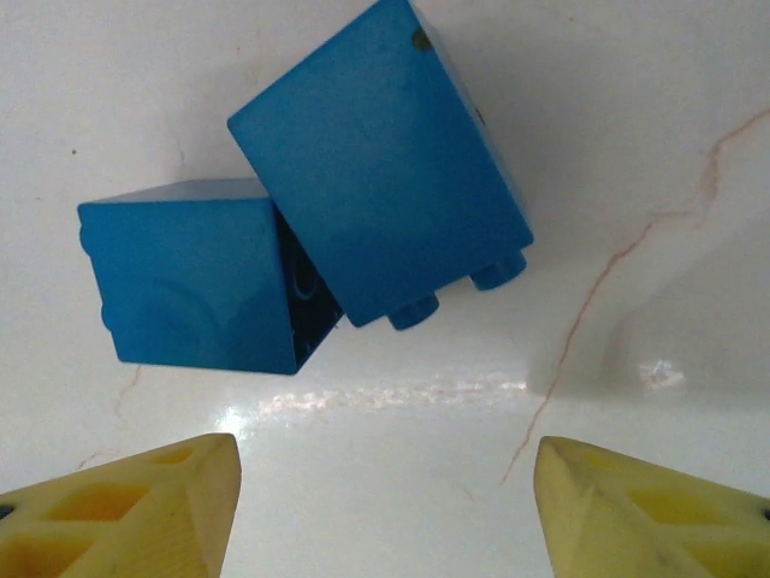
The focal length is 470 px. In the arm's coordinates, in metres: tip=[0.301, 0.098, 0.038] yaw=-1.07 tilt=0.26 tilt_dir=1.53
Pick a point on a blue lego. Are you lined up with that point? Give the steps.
Blue lego: at (367, 145)
Spot straight below the gripper: (410, 398)
Offset right in the picture ≈ -0.001 m
Offset up in the picture ≈ 0.060 m
Picture right, in the arm's axes = (cos(yaw), sin(yaw)) = (cos(-1.07), sin(-1.07)) = (0.480, -0.877)
Picture up, in the arm's axes = (-sin(yaw), cos(yaw)) = (0.877, 0.480)
Move = offset right × picture right + offset up × picture up = -0.001 × (0.480, -0.877) + 0.060 × (0.877, 0.480) = (0.052, 0.030) m
Target = tip + move = (0.301, 0.098) + (0.052, 0.030) = (0.353, 0.128) m
Length of the move = √(0.052² + 0.030²) = 0.060 m
Lined up (within 0.02 m)? 0.060 ≥ 0.02, so no
